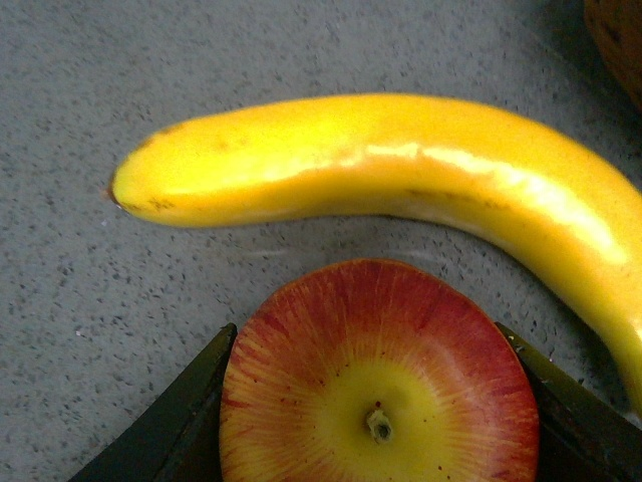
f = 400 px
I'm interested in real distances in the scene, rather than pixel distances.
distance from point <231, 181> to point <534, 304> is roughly 107 millimeters
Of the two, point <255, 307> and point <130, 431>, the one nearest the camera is point <130, 431>.
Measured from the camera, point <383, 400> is 70 millimeters away.
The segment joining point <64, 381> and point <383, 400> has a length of 116 millimeters.
